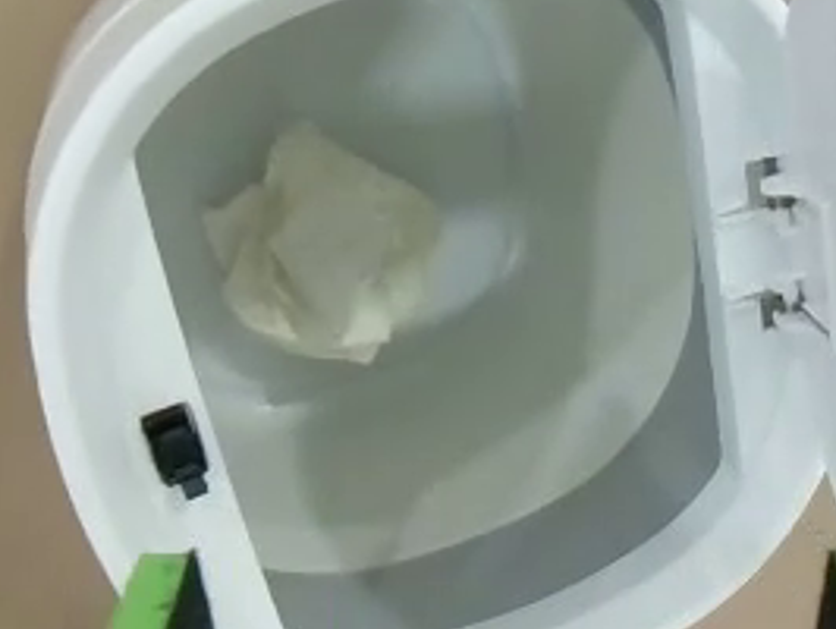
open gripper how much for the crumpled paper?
approximately 5.2 cm
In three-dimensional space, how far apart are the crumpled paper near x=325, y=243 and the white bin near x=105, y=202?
approximately 12.5 cm
